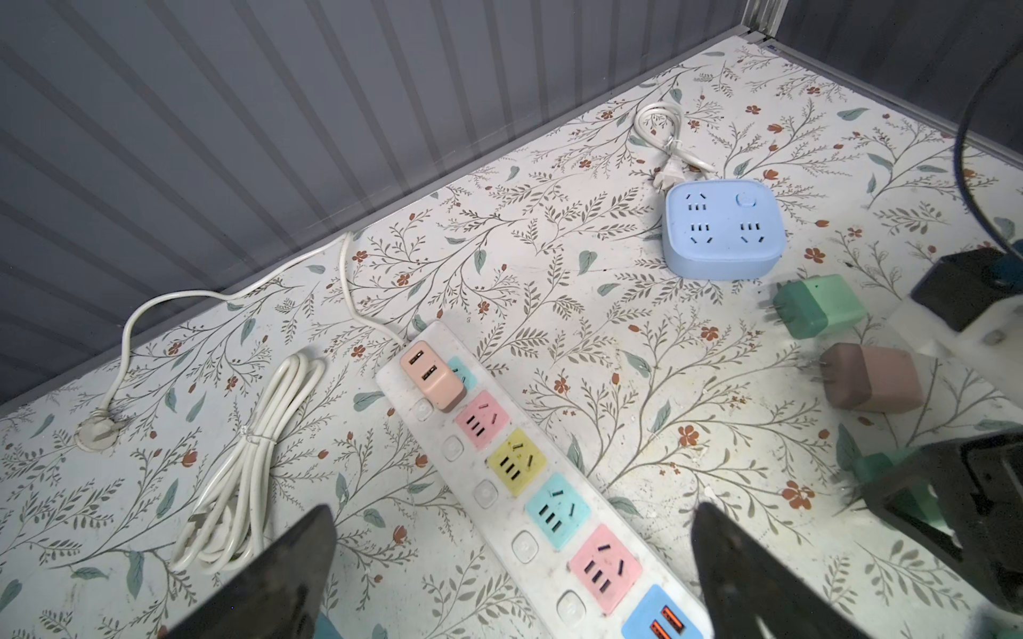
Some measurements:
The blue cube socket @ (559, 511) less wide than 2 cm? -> no
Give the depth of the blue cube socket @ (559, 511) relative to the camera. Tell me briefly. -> The depth of the blue cube socket @ (559, 511) is 24.8 cm.
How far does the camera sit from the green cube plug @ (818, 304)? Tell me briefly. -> The distance from the camera to the green cube plug @ (818, 304) is 28.6 cm.
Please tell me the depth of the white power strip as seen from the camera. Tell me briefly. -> Measured from the camera, the white power strip is 22.4 cm away.
